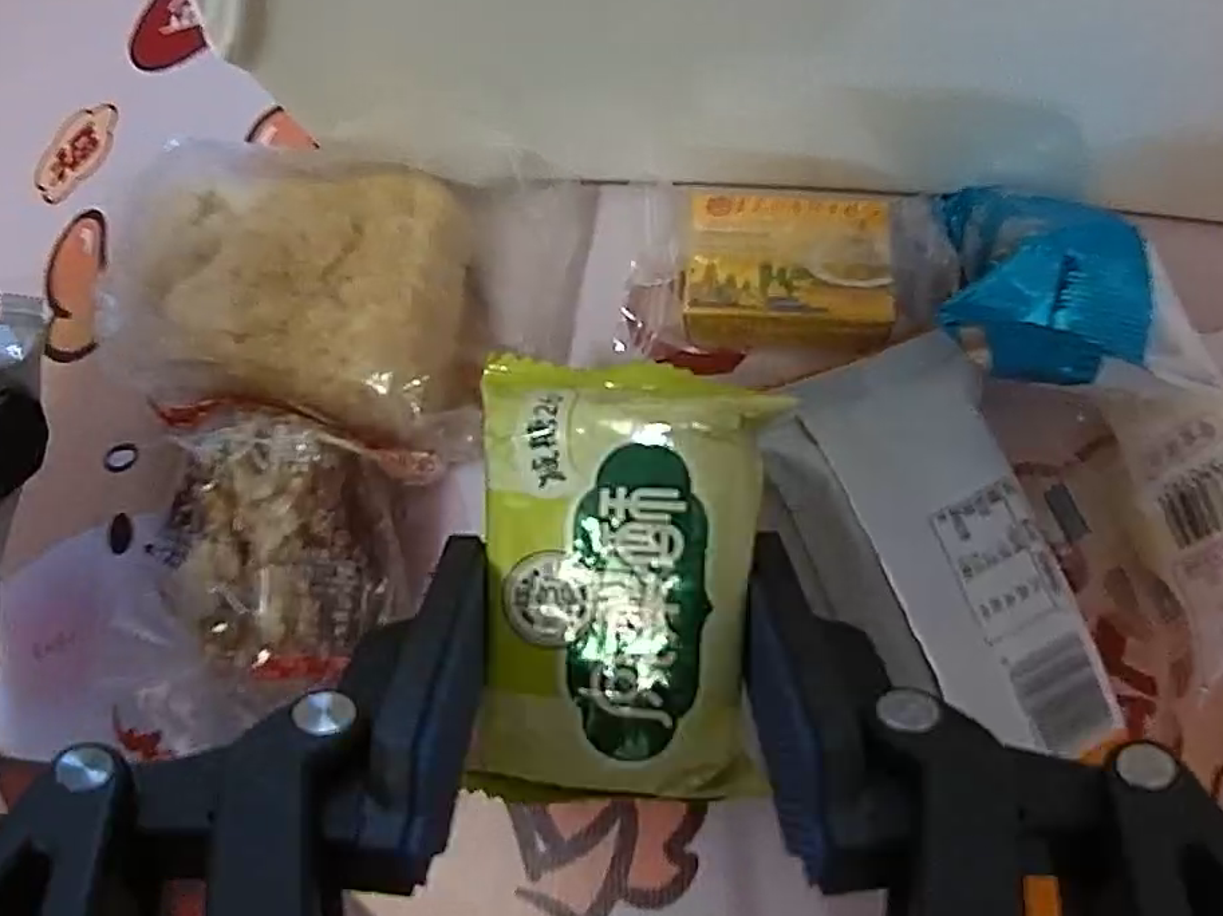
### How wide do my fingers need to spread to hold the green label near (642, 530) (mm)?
16

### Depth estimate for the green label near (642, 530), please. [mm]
107

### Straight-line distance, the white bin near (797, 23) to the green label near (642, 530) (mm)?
84

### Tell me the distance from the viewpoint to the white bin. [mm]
125

